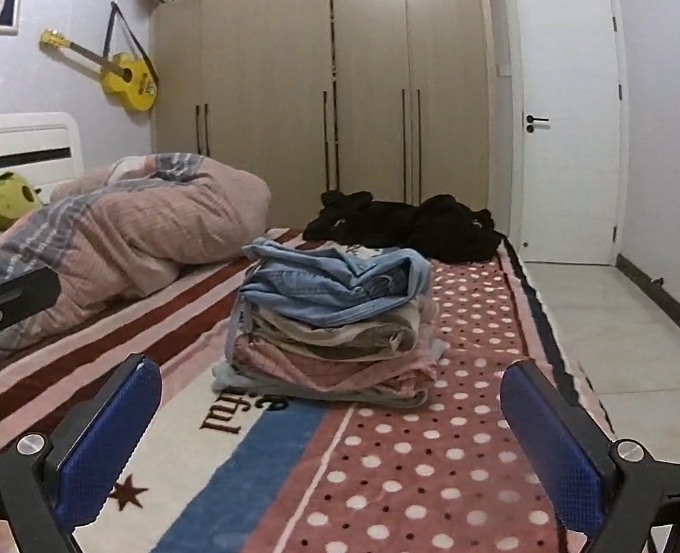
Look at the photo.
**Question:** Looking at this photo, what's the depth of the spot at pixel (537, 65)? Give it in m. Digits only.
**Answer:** 2.206

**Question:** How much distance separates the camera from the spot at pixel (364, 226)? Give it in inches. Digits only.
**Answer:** 50.9

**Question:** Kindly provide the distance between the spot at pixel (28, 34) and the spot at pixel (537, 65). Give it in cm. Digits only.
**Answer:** 302.0

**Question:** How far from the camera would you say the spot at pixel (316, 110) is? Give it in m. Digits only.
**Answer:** 2.116

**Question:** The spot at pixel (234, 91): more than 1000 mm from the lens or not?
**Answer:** yes

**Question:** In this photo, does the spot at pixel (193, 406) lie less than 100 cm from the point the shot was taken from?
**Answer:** yes

